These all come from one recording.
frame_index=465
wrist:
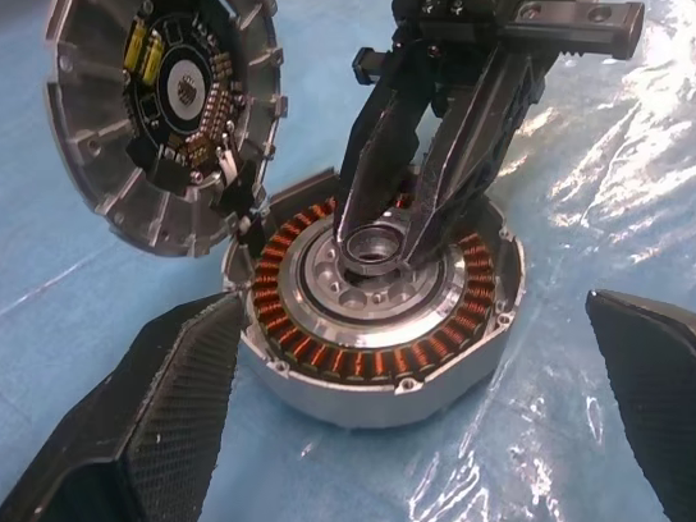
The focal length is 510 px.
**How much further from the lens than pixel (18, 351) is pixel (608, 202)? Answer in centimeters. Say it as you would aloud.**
Three centimetres.

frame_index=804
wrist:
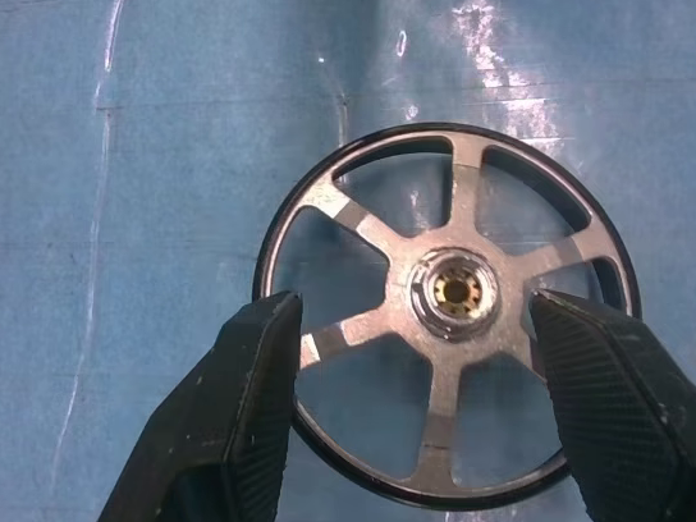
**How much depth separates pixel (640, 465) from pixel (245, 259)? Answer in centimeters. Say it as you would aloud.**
Seven centimetres.

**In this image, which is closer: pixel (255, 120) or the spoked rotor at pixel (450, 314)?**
The spoked rotor at pixel (450, 314).

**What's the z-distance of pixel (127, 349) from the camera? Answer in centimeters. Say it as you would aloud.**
Fourteen centimetres.

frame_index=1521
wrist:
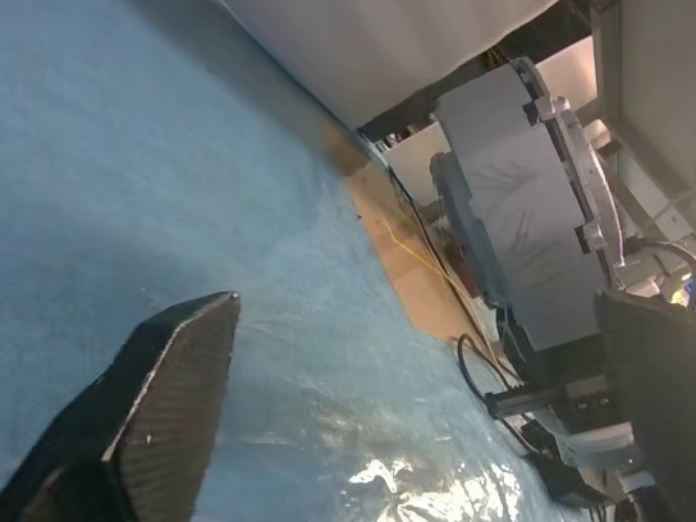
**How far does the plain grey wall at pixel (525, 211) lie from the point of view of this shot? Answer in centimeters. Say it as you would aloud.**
Thirteen centimetres.

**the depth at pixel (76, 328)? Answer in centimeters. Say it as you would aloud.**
Sixteen centimetres.

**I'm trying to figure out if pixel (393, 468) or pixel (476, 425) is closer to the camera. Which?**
Pixel (393, 468).

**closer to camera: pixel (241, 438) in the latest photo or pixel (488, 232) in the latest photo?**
Pixel (488, 232) in the latest photo.

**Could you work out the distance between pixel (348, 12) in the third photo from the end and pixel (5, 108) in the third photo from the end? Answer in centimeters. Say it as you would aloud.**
Twenty-one centimetres.

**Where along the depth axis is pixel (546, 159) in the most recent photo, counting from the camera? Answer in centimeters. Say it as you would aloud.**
Twelve centimetres.

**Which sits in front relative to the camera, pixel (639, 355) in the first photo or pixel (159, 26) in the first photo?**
Pixel (639, 355) in the first photo.

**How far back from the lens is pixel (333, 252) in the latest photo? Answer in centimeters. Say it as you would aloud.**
Forty-one centimetres.

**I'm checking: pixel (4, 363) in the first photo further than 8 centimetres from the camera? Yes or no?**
Yes.

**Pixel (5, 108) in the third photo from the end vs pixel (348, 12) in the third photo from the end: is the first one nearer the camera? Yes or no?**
Yes.

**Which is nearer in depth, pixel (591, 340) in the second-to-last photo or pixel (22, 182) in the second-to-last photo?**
Pixel (591, 340) in the second-to-last photo.

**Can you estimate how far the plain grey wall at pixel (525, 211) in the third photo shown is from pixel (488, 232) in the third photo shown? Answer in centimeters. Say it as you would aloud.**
One centimetre.

